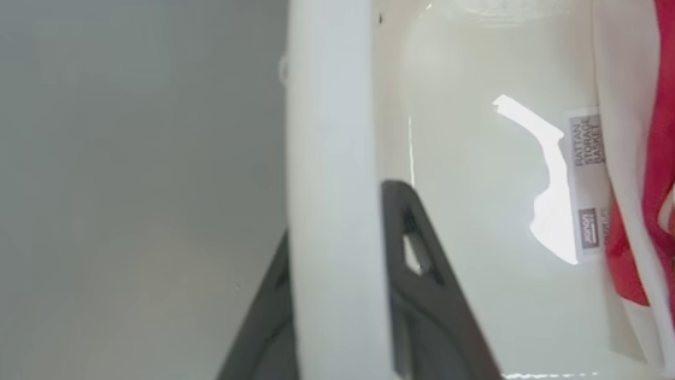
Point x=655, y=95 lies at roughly 195 millimeters from the camera.
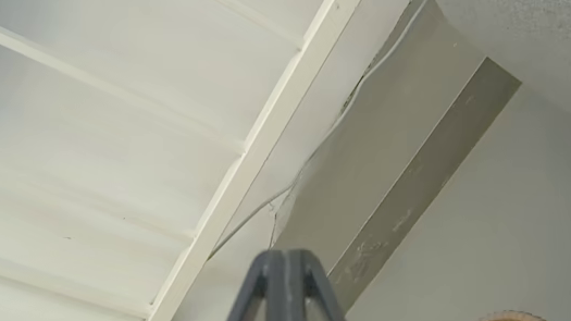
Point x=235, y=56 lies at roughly 1002 millimeters from the camera.
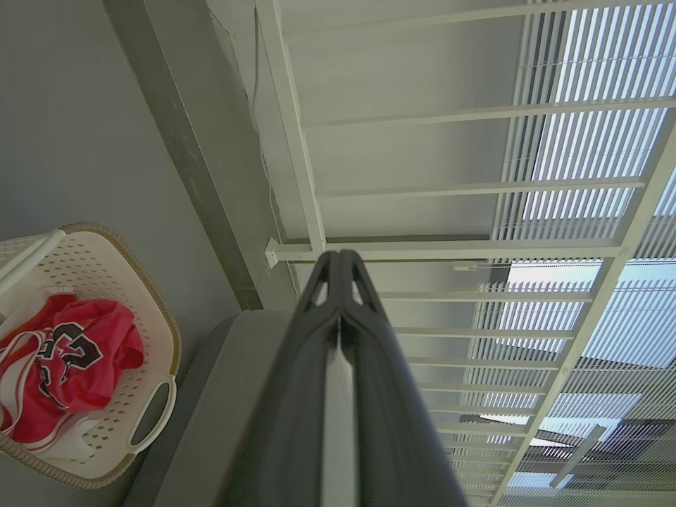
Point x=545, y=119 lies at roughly 788 millimeters from the camera.
